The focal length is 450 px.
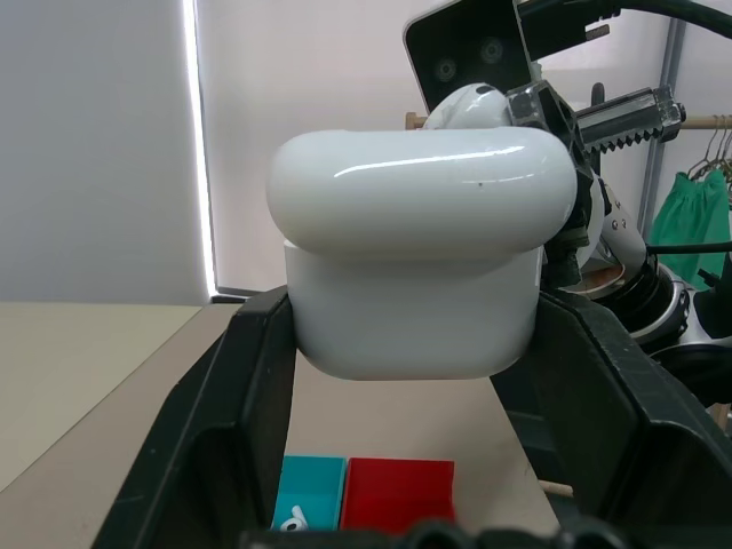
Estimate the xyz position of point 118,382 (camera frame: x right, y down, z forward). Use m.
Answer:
(-0.278, 0.118, 0.493)

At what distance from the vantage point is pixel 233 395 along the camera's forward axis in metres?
0.064

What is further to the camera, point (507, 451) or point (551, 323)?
point (507, 451)

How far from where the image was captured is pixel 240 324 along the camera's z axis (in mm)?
80

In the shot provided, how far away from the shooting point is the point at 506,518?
0.294 m

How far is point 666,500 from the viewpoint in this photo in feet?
0.202

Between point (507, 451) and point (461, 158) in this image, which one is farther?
point (507, 451)

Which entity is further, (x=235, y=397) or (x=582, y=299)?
(x=582, y=299)

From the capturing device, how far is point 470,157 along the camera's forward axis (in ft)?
0.233

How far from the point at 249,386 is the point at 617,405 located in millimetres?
52

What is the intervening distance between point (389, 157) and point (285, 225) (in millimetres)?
21

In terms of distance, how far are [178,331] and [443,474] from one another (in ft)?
1.578

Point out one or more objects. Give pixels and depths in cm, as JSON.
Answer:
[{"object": "white case", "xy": [419, 257], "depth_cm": 8.1}]

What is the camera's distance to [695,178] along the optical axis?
0.998 m

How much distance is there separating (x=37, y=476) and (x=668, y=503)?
0.431m

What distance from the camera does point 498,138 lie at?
0.073 m

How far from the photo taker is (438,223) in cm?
7.2

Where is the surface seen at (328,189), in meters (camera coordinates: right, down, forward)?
(-0.006, -0.014, 0.072)
